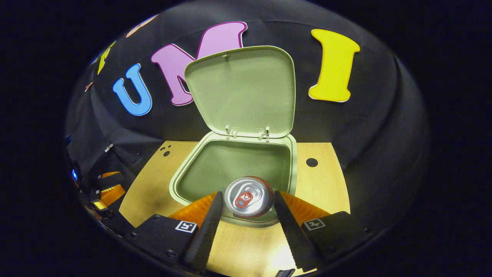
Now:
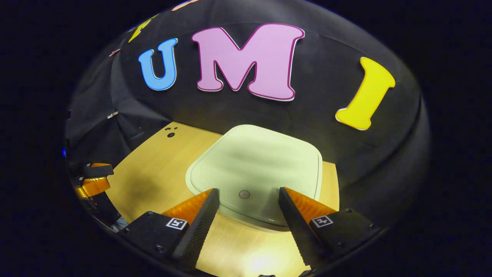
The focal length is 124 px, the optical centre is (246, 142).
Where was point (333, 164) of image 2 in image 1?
[329, 143]
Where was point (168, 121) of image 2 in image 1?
[161, 141]
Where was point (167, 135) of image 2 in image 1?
[163, 154]
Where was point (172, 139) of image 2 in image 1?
[168, 157]
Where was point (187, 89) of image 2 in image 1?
[165, 107]
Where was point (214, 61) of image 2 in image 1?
[177, 76]
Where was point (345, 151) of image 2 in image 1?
[335, 127]
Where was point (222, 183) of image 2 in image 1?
[202, 185]
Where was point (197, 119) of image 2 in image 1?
[185, 133]
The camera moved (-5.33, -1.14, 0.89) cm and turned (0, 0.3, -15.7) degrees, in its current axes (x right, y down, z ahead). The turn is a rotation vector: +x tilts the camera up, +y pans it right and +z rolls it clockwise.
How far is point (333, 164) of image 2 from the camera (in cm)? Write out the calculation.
Same point in image 1: (329, 143)
Lens distortion: too large to triangulate
Depth ≈ 50.0 cm
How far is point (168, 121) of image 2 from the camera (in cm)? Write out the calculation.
Same point in image 1: (161, 141)
Lens distortion: too large to triangulate
Depth ≈ 79.6 cm
